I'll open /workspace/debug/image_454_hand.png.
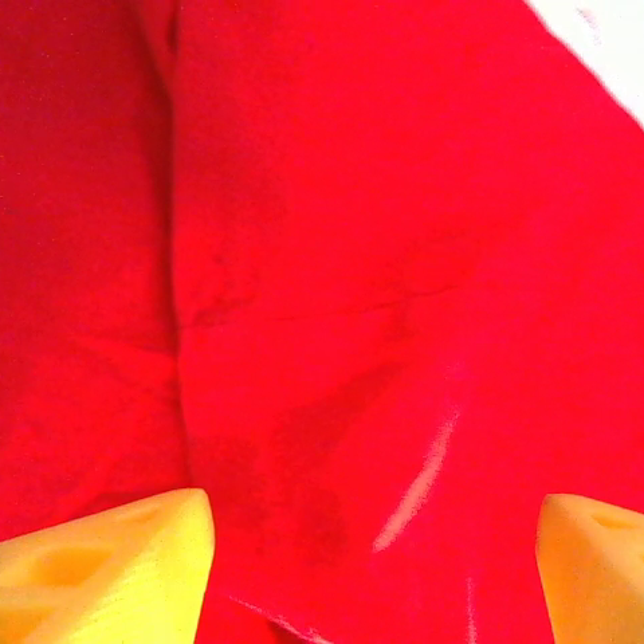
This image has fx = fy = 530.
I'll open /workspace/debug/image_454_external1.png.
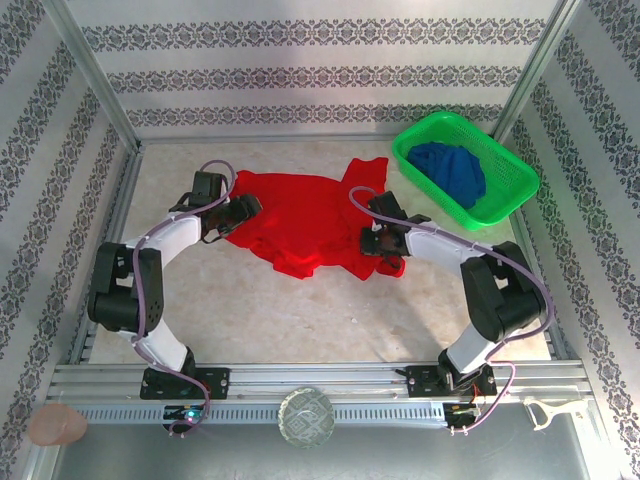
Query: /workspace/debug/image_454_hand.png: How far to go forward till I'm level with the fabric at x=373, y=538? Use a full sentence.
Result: Along the tool axis, the fabric at x=373, y=538 sits beyond the tool tip by 57 mm.
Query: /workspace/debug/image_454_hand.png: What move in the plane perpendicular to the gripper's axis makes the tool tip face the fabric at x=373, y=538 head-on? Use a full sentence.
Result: Depth aside, aligning with the fabric at x=373, y=538 needs a move of 0 mm left and 68 mm down.
